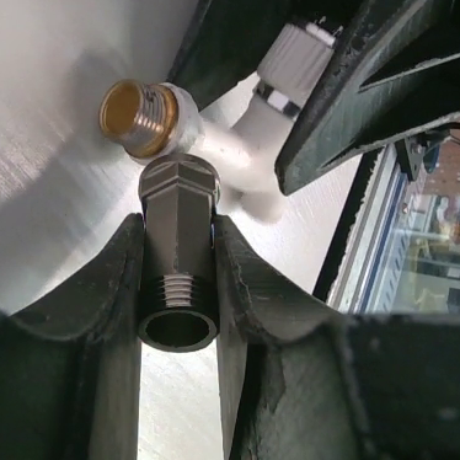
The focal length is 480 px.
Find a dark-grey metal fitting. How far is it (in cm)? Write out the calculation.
Position in the image: (178, 185)
Edges: (178, 351), (179, 154)
Span in pixels = √((179 - 178)² + (351 - 154)²) = 197 px
Real span ≈ 5.6 cm
Depth = focal length · real span / span in pixels = 480 · 5.6 / 197 = 13.6 cm
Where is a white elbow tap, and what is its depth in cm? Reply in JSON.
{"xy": [154, 118], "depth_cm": 14.2}
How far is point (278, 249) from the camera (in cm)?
25.8
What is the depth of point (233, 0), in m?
0.167
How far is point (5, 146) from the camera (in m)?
0.130
